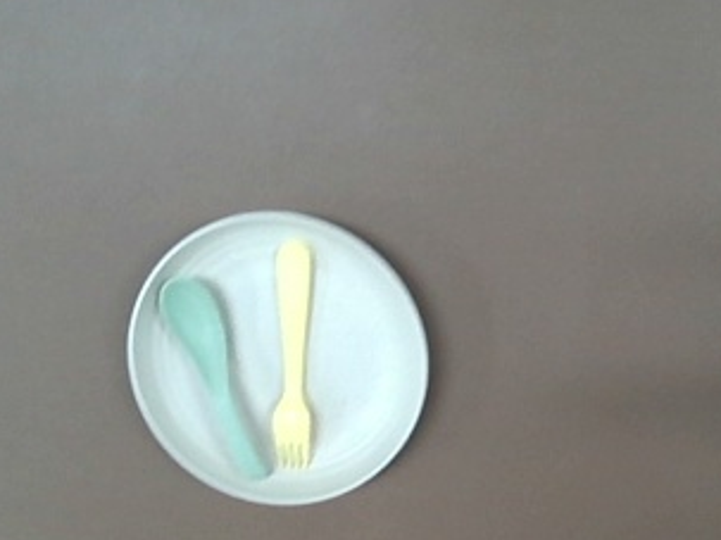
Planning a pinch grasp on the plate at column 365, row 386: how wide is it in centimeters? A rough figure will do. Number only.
20
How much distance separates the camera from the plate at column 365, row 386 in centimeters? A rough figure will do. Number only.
63
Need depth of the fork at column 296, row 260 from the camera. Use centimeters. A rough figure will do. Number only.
60
